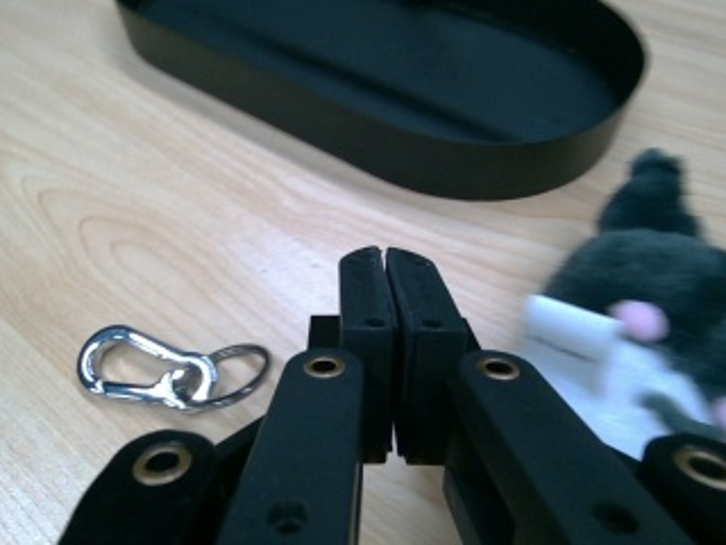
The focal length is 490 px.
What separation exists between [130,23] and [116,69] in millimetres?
26

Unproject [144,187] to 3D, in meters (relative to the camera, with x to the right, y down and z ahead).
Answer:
(-0.096, -0.037, 0.211)

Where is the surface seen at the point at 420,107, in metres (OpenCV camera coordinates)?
(0.028, -0.081, 0.244)

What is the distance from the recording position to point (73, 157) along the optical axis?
0.729 ft

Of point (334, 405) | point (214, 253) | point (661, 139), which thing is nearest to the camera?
point (334, 405)

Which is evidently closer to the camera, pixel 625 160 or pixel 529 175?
pixel 529 175

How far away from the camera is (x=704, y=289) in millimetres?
132

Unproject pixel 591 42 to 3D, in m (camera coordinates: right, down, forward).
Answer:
(0.116, -0.118, 0.255)

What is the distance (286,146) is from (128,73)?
0.113 m

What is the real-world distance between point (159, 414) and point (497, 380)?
4.68 inches

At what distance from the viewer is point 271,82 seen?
21.5cm

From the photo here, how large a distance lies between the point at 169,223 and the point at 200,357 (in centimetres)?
6.9

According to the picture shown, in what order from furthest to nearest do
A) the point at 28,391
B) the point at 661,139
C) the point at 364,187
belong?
1. the point at 661,139
2. the point at 364,187
3. the point at 28,391

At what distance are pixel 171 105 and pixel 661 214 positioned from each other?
22.1cm

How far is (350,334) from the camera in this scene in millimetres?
76

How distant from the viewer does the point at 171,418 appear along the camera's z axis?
15.0cm

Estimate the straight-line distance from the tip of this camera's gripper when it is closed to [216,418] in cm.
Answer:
7.3

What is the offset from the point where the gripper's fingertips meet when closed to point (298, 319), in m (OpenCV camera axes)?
(-0.027, 0.010, 0.059)

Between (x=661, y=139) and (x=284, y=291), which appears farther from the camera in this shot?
(x=661, y=139)

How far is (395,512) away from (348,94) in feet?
0.641

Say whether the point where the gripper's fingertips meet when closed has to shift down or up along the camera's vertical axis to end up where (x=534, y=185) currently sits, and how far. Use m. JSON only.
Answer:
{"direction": "up", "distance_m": 0.042}

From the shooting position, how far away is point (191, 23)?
0.294 meters

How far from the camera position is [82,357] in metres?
0.155

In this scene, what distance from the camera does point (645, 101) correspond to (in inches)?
9.86

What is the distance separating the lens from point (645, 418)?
0.347 feet

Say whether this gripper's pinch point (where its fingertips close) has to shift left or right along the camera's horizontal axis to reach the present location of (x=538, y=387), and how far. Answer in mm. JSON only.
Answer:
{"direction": "right", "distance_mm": 20}

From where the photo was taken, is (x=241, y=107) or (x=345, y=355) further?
(x=241, y=107)
